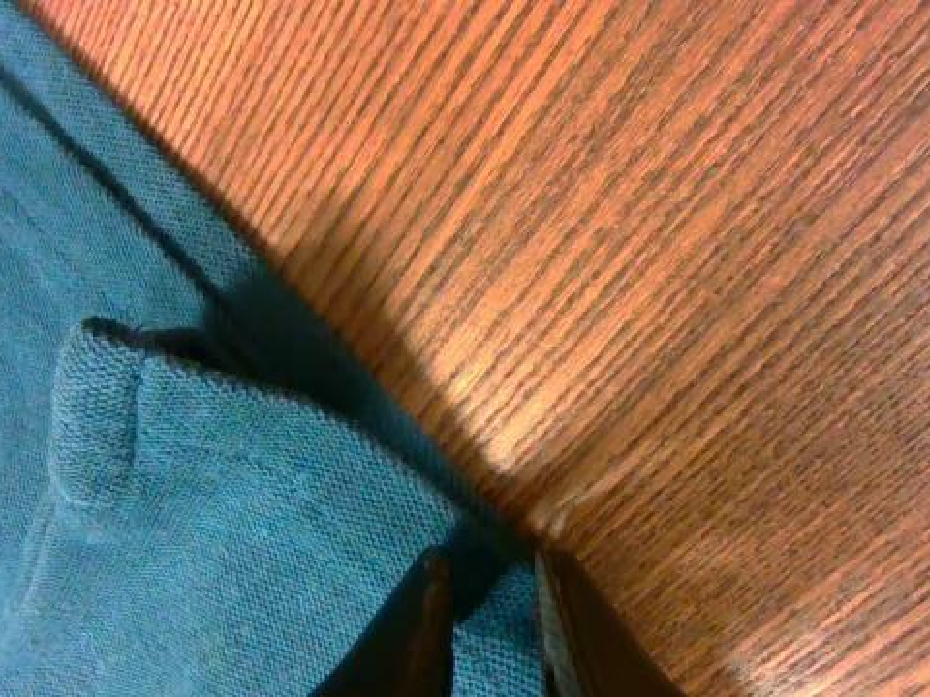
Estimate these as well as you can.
1. how far left or right do the fingers have to go to be in line with the blue fabric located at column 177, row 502
left: 6.2cm
2. What is the depth value of the blue fabric?
11.7cm
